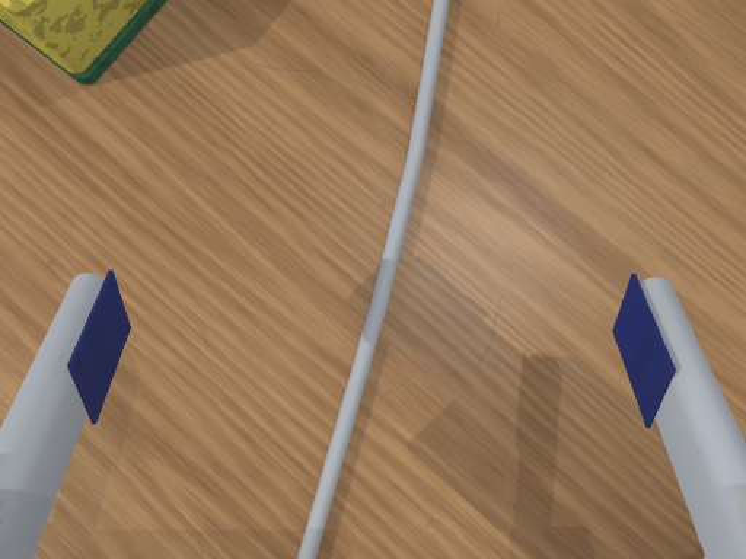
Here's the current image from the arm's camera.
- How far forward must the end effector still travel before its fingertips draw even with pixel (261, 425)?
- 0.4in
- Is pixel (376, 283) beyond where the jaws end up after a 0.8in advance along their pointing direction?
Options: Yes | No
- Yes
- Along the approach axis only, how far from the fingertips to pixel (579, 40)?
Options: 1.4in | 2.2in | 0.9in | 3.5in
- 3.5in
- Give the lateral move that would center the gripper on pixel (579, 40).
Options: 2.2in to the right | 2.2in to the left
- 2.2in to the right
